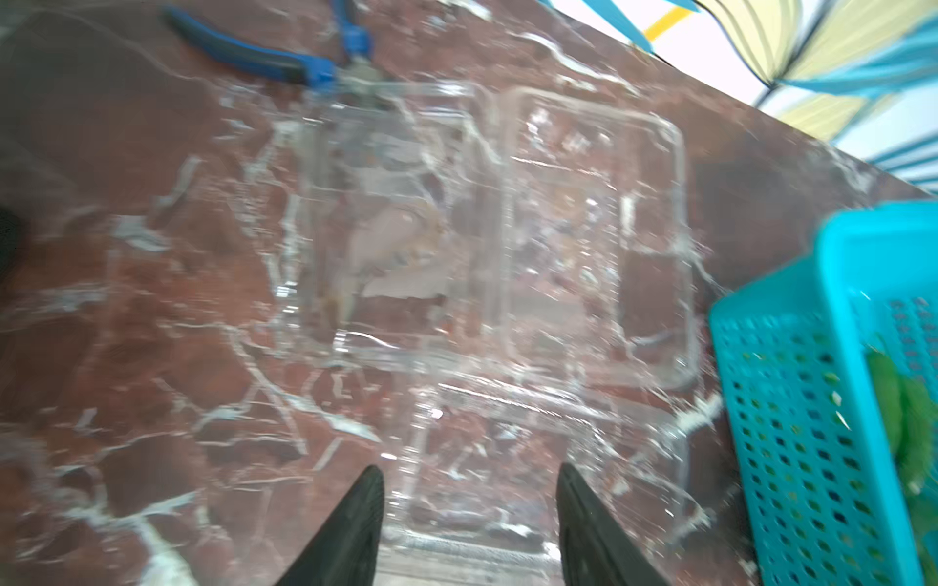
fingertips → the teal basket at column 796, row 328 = 0.237 m
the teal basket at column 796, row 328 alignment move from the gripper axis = right 0.207 m; down 0.025 m
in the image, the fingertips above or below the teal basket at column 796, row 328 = below
